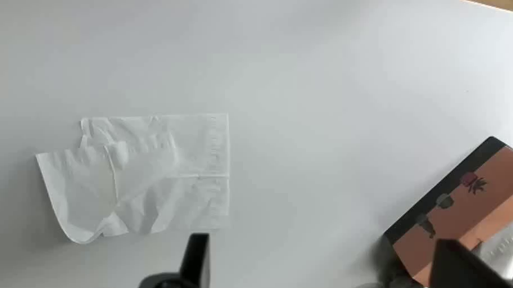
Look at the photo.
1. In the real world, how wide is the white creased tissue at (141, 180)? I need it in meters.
~0.286 m
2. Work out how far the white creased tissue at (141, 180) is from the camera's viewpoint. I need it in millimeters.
~655 mm
